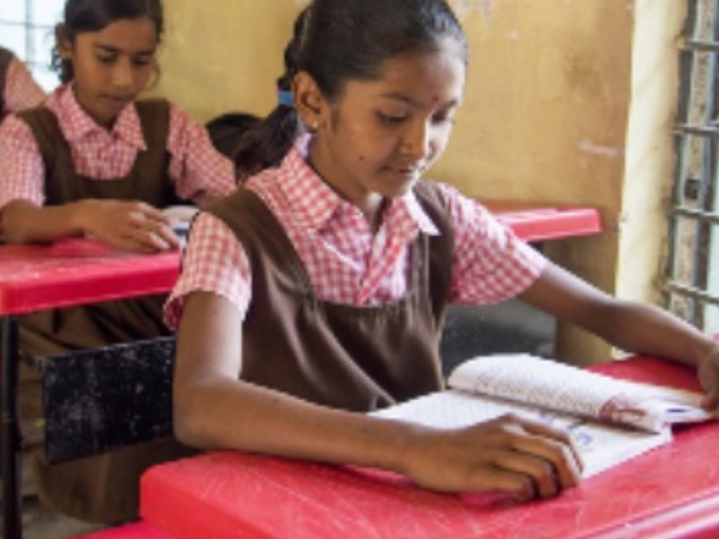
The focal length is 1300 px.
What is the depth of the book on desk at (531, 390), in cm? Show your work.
Edges: (373, 413), (709, 419)
True span: about 30.8 cm
Span in pixels = sqrt((709 - 373)^2 + (419 - 413)^2) = 336 px
Depth = focal length * true span / span in pixels = 1300 * 30.8 / 336 = 119.2 cm
